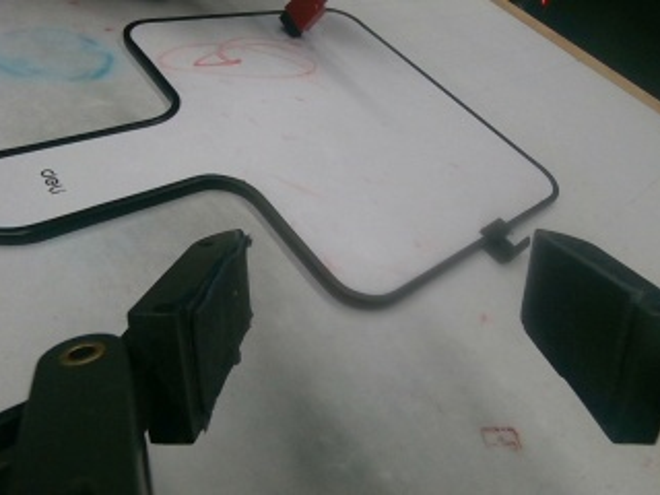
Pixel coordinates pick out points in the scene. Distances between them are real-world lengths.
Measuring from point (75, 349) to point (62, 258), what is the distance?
9.3 centimetres

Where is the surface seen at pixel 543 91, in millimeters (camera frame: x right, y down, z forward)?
(160, -117, 327)

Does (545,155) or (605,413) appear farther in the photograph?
(545,155)

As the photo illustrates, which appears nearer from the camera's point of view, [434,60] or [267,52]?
[267,52]

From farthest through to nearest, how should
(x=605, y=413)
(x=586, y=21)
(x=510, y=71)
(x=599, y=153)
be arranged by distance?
(x=586, y=21), (x=510, y=71), (x=599, y=153), (x=605, y=413)

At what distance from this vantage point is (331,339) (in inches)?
5.99

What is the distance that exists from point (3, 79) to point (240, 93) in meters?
0.098

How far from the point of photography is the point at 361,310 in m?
0.162

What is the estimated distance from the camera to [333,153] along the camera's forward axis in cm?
21.1

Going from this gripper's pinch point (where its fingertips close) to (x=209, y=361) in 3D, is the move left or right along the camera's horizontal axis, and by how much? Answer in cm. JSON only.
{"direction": "left", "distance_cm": 3.4}

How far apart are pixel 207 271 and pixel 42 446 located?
0.036 metres

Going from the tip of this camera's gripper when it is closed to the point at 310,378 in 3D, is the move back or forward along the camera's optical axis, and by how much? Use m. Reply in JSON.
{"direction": "forward", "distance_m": 0.030}

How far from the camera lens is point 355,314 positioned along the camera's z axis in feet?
0.528

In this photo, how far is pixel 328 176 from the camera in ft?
0.655

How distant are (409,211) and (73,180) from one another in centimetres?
13.1

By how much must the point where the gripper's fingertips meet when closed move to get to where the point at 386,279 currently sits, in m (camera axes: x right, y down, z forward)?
(0.007, 0.006, 0.058)

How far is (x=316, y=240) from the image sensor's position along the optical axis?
17.4 centimetres

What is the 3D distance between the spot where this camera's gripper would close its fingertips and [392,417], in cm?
5.5

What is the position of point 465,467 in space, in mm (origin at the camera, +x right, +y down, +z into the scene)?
(42, 67, 135)

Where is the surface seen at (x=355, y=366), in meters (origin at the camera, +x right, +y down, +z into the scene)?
(0.009, 0.039, 0.148)

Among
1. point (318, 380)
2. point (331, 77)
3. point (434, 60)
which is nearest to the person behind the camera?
point (318, 380)

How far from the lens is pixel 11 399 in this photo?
4.71 inches

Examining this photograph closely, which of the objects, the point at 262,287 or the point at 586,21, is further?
the point at 586,21

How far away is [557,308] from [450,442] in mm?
72

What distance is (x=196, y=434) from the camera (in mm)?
72

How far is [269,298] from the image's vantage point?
0.157 metres

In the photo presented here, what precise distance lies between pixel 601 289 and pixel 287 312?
4.01 inches
